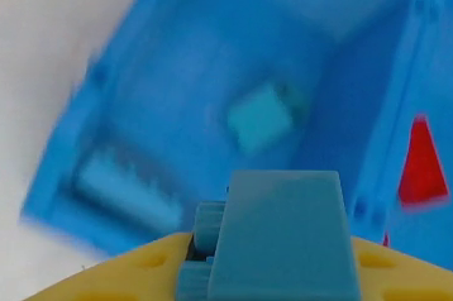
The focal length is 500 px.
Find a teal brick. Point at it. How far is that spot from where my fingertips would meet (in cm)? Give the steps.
Where the fingertips would meet: pixel (268, 262), depth ≈ 9.4 cm
Teal brick: pixel (276, 262), depth ≈ 6.7 cm
Ahead = object depth − fingertip depth = 6.7 − 9.4 = -2.7 cm
Right of the fingertips ≈ 0.1 cm
Down from the fingertips ≈ -1.0 cm
Distance = √(ahead² + right² + down²) = √((-2.7)² + 0.1² + (-1.0)²) = 2.9 cm
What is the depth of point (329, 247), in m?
0.07
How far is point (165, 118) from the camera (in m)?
0.34
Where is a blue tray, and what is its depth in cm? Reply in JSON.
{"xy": [127, 47], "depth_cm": 23.6}
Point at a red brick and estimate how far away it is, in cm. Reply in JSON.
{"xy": [420, 165], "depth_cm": 37.1}
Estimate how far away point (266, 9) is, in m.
0.39
